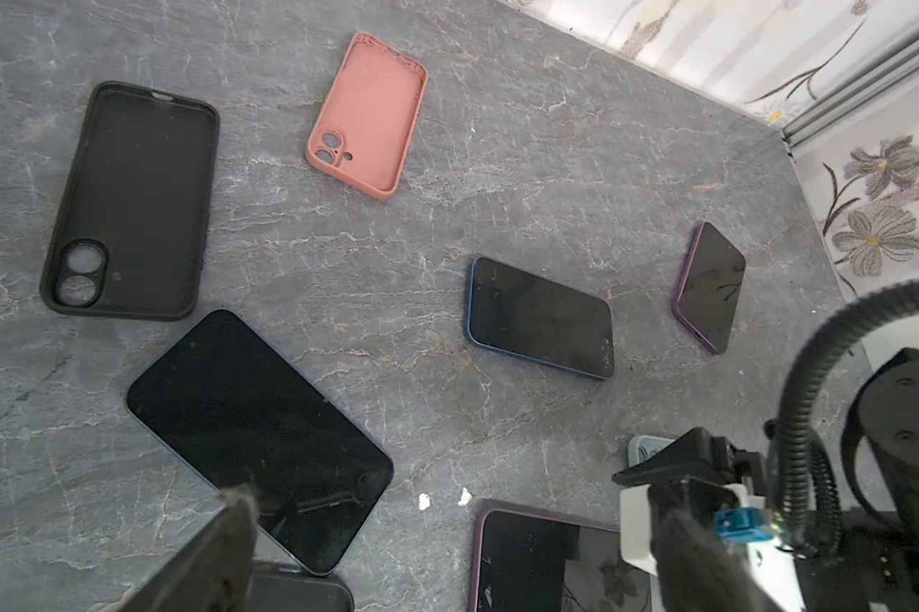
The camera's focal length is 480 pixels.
If grasping right here misses the blue-edged phone near (540, 318), should the retry be further to the left or right in the camera view? right
False or true: from the camera, it is false that the blue-edged phone near (540, 318) is right of the dark phone near (259, 435)? false
Moving the dark phone near (259, 435) which way, left or right, would make it less off-centre in the picture? right
To get the dark phone near (259, 435) sharp after focusing on the blue-edged phone near (540, 318), would the focus have to move closer in? yes
